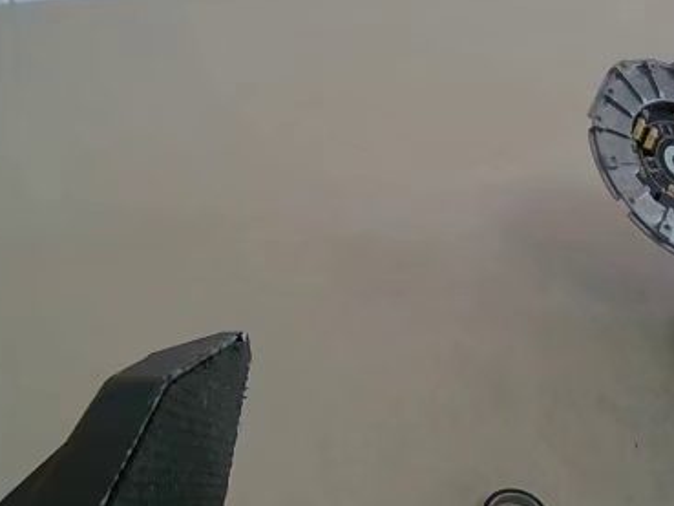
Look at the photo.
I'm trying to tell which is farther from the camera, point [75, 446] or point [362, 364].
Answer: point [362, 364]
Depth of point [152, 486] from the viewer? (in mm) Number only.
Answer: 71
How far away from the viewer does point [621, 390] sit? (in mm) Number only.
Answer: 240
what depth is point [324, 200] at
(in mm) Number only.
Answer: 349
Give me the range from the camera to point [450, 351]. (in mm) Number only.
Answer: 257
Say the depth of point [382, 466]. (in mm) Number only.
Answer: 214
